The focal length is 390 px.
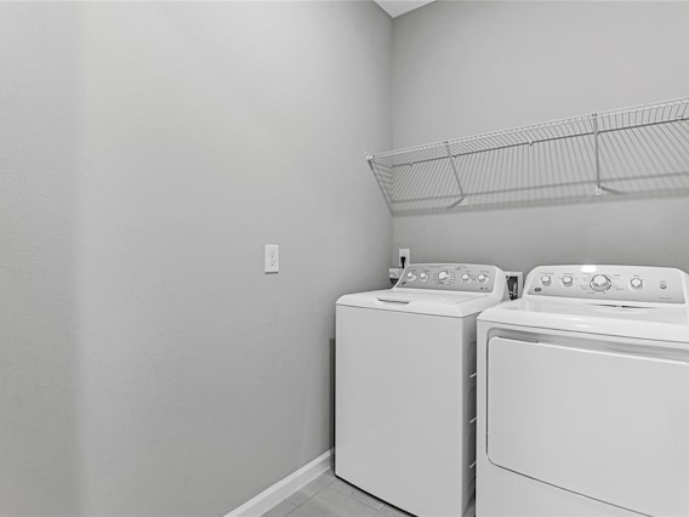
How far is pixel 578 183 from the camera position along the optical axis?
183 cm

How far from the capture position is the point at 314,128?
1.88 m

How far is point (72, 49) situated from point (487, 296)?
1690 millimetres

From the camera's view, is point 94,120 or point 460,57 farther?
point 460,57

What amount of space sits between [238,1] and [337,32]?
65 cm

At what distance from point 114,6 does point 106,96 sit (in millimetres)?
274

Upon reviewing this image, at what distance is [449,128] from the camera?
222cm

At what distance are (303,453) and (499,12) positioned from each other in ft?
7.98

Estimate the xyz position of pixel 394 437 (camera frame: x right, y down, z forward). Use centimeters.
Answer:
(21, 75, 163)

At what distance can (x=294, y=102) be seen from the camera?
1.77 meters

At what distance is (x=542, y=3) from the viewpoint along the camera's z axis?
6.28 ft

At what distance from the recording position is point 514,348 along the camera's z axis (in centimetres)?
132

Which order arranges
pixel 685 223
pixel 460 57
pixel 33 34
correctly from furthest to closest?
1. pixel 460 57
2. pixel 685 223
3. pixel 33 34

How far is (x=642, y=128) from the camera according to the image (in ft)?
5.50

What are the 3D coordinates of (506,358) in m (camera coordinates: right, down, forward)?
(0.56, 0.34, 1.34)

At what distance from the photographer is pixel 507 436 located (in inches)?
52.9

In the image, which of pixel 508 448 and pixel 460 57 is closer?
pixel 508 448

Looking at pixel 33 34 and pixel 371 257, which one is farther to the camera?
pixel 371 257

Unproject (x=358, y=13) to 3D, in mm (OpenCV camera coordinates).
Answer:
(78, -1353, 2163)

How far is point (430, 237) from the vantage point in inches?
90.5

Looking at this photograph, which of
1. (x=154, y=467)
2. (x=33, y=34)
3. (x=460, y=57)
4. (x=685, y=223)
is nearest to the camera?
(x=33, y=34)

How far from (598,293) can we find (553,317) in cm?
48

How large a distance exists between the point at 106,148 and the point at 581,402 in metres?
1.62
